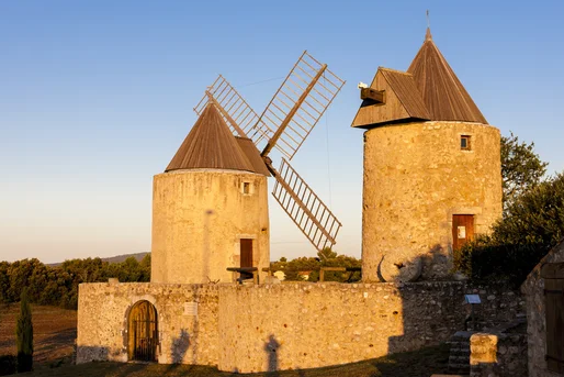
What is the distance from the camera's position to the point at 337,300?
1592 cm

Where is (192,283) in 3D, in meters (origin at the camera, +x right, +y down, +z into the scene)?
(-2.66, 2.81, 20.55)

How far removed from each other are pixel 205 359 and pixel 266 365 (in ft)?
9.37

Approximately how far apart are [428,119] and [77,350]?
42.8 ft

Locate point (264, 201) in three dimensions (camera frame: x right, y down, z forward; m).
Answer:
(-0.56, 0.43, 22.67)

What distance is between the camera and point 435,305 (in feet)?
51.0

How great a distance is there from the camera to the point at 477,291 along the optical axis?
50.9 ft

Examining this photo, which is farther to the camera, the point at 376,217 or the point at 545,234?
the point at 376,217

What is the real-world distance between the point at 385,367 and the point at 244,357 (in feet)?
14.2

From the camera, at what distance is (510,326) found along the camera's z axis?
1152 cm

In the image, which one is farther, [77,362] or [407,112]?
[77,362]

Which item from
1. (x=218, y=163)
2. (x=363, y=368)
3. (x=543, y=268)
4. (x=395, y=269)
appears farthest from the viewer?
(x=218, y=163)

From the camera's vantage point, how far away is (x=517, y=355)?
411 inches

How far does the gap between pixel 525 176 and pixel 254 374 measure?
12753mm

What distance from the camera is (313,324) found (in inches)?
633

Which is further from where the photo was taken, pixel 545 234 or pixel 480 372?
pixel 545 234

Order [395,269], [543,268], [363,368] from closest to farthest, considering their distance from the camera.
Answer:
[543,268] < [363,368] < [395,269]

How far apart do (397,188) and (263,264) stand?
610cm

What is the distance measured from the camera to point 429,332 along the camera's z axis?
1549 centimetres

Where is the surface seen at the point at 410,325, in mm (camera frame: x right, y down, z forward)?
(2888, 3073, 15459)

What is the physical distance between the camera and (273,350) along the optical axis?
16.5 meters

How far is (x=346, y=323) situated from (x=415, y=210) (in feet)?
12.2

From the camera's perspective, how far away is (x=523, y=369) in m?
10.4
